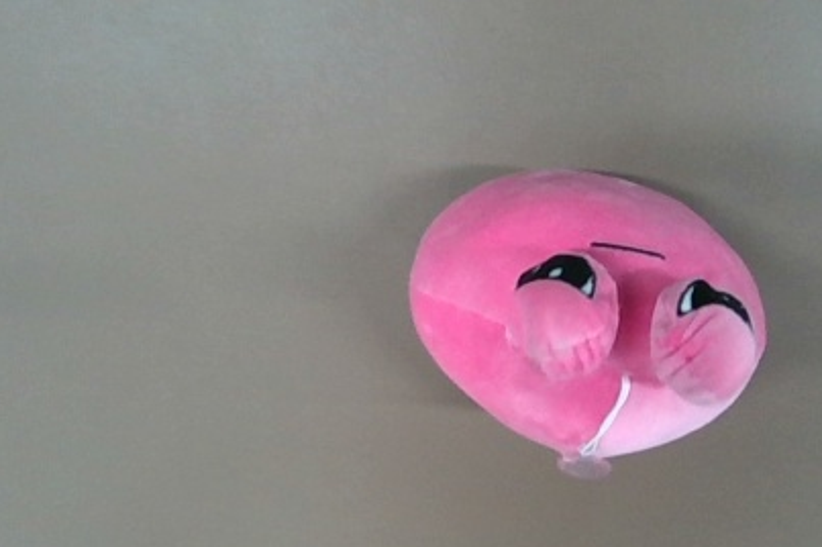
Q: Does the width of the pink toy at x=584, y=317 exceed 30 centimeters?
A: No
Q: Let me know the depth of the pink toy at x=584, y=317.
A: I'd say 31.0 centimeters.
